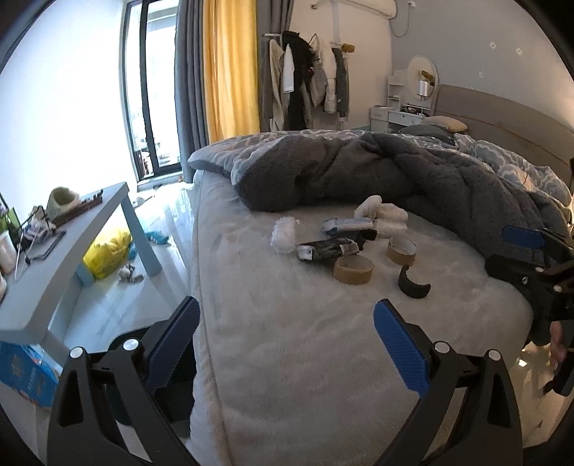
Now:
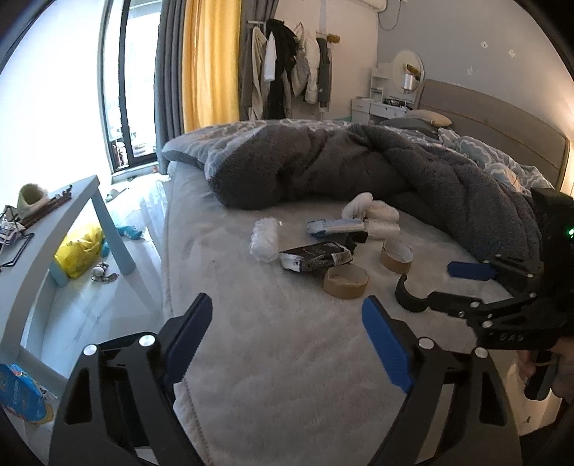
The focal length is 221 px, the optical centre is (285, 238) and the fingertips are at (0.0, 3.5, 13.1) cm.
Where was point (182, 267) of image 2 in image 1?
[211, 257]
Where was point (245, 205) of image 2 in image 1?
[267, 207]
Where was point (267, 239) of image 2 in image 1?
[285, 234]
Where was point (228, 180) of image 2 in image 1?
[252, 185]
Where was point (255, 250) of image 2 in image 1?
[275, 243]
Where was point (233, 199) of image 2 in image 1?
[256, 202]
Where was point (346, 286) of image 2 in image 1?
[352, 271]
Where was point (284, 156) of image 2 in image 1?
[301, 163]
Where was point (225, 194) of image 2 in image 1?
[249, 197]
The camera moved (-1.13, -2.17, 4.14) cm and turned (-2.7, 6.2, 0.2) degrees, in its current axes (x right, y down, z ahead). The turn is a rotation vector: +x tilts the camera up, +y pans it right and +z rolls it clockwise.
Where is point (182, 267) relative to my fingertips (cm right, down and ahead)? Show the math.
In image 1: (211, 257)
Lens distortion: small
Corrected for the turn = (211, 257) rotated by (2.7, -6.2, -0.2) degrees = (184, 247)
Disparity in y = 247 - 267 = -20 px
Pixels from centre = 247 - 238 = 9 px
Depth = (focal length · move down - pixels from centre · move ahead) / disparity = (221 · (-2.17) - 9 · 4.14) / (-20) = (-479.57 - 37.26) / (-20) = -516.83 / (-20) = 25.8 cm
Right of the camera ≈ -13.0 cm
Down from the camera ≈ 3.8 cm
From the fingertips = (right, down, depth) - fingertips = (-13.0, 3.8, 25.8) - (0.0, 3.5, 13.1) = (-13.0, 0.3, 12.7) cm
Between the fingers? no
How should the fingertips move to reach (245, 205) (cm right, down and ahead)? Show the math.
In image 1: (267, 207)
Lens distortion: small
Corrected for the turn = (267, 207) rotated by (2.7, -6.2, -0.2) degrees = (242, 196)
Disparity in y = 196 - 205 = -9 px, too small to triangulate
Estimated depth ≈ 36.9 cm
Right of the camera ≈ -6.8 cm
Down from the camera ≈ -5.6 cm
From the fingertips = (right, down, depth) - fingertips = (-6.8, -5.6, 36.9) - (0.0, 3.5, 13.1) = (-6.8, -9.1, 23.8) cm
Between the fingers? no
